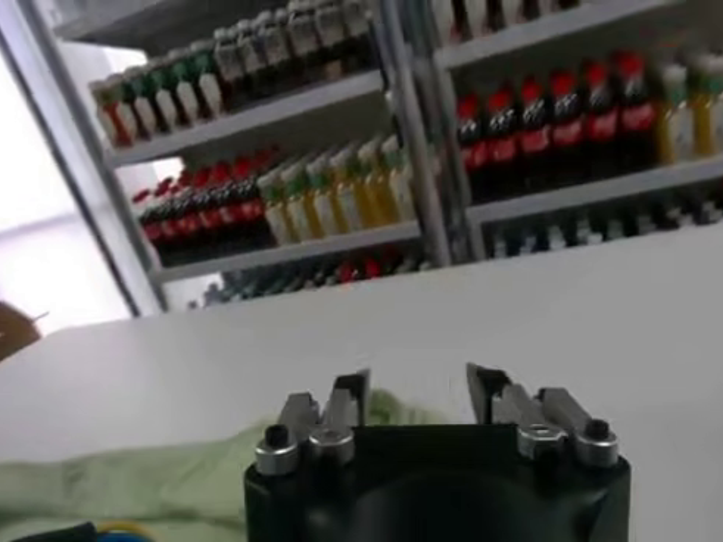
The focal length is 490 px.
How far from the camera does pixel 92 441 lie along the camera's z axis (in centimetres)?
53.7

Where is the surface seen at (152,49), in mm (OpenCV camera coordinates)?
(-684, -729, 1682)

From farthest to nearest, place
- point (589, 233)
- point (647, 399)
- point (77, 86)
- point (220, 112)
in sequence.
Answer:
point (77, 86), point (220, 112), point (589, 233), point (647, 399)

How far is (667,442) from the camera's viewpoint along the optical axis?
0.290m

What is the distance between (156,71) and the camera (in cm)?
134.2

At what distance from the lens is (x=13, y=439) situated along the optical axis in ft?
1.970

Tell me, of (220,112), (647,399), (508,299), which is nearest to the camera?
(647,399)

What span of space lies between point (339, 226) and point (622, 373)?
98.6 cm

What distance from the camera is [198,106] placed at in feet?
4.385

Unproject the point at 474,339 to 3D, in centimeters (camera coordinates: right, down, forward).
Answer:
(11.3, 6.8, 47.5)

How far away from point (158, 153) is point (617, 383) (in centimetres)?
135.0

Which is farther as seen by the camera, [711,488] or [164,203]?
[164,203]

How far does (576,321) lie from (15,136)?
2.724 m

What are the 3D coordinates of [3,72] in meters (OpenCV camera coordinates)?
(-1.540, -0.856, 2.274)

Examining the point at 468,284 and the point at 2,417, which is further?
the point at 2,417

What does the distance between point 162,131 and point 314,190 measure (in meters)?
0.481

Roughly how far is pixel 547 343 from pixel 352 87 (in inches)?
35.83

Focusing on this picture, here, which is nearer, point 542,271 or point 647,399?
point 647,399

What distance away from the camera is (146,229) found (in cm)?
150.5

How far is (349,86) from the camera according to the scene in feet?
3.828

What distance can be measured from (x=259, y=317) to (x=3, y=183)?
2.452 m

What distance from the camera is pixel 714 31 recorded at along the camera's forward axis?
1.131m

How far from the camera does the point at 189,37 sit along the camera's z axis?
161.2cm
